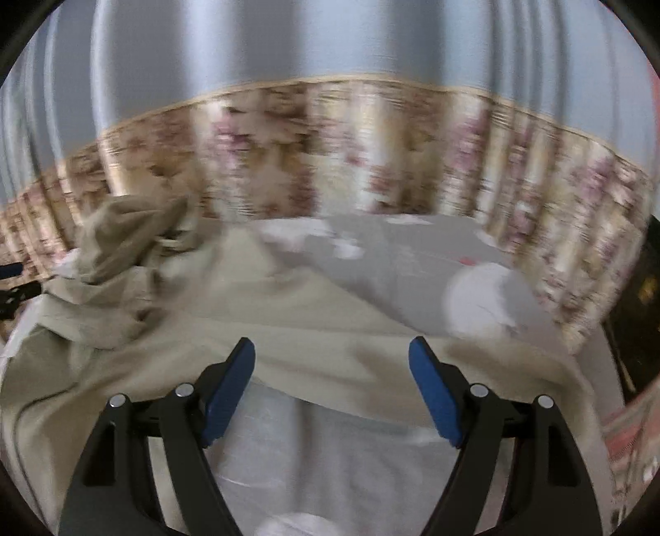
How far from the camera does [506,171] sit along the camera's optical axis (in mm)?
379

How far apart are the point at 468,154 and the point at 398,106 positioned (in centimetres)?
14.6

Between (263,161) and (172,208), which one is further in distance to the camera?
(263,161)

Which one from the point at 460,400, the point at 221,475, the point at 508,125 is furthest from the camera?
the point at 508,125

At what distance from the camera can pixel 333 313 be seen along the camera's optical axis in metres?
0.21

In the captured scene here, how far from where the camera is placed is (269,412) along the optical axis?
17.8 cm

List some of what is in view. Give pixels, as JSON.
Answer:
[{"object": "floral beige band", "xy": [330, 144]}]

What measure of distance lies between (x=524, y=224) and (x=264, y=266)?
0.55 m

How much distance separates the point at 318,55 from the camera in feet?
1.03

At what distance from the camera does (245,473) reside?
0.439 feet

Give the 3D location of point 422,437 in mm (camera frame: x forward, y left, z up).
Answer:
(155, -71, -128)

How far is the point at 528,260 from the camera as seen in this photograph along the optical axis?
527 mm

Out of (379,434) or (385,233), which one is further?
(385,233)

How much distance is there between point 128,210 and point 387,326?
1.233ft

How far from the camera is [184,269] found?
0.28 metres

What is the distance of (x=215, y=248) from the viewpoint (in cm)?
30.5

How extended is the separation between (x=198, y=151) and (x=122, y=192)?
0.605 feet

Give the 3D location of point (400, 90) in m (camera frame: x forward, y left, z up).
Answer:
(0.316, -0.110, 0.285)
